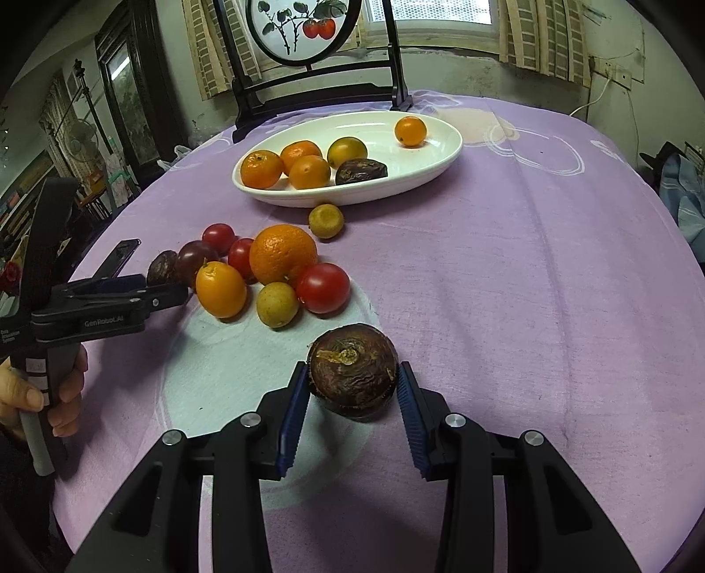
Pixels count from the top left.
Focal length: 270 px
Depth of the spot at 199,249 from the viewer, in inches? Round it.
7 inches
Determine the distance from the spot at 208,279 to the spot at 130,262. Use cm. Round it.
22 centimeters
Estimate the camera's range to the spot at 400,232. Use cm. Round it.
20 centimeters
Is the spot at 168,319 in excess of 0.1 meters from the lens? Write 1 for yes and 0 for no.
1
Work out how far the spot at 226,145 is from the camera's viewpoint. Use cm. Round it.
47 centimeters
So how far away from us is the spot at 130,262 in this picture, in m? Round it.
0.26 meters
